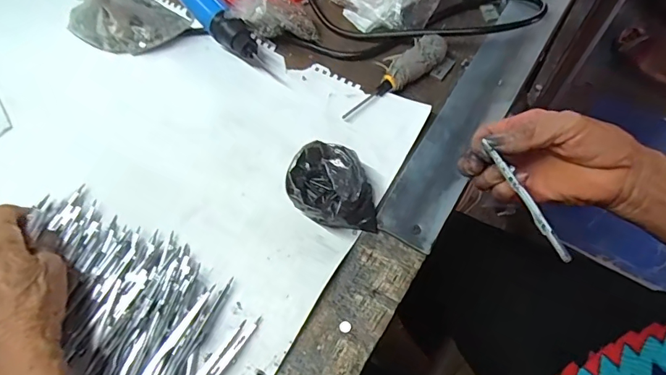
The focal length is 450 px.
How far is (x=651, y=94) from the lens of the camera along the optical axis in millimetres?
1208

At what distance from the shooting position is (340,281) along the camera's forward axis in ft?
1.168

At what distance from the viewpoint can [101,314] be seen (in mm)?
335

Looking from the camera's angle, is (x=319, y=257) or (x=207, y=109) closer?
(x=319, y=257)

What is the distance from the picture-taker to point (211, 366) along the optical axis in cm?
32.6

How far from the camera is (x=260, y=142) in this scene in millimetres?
417

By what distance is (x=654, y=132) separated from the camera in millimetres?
1019

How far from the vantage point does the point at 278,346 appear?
33.1 cm

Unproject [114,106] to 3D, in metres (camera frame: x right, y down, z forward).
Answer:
(-0.214, -0.079, 0.442)

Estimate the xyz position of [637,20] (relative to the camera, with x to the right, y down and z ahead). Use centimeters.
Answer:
(90.2, -49.3, 133.3)

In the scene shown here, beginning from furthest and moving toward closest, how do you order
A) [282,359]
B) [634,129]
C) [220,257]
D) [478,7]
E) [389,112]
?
[634,129] → [478,7] → [389,112] → [220,257] → [282,359]

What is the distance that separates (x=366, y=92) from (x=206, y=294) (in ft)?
0.764

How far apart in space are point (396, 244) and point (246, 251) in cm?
12.1

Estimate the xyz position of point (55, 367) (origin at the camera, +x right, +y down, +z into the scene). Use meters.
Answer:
(-0.161, 0.104, 0.261)

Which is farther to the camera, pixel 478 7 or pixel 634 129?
pixel 634 129

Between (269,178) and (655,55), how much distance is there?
127.0 cm

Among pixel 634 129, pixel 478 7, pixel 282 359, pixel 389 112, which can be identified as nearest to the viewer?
pixel 282 359

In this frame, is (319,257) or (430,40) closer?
(319,257)

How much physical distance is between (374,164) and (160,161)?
195 mm

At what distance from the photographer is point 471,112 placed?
411 mm

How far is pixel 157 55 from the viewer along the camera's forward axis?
466 mm

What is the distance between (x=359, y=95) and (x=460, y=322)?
0.287 meters

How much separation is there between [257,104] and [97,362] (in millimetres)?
255
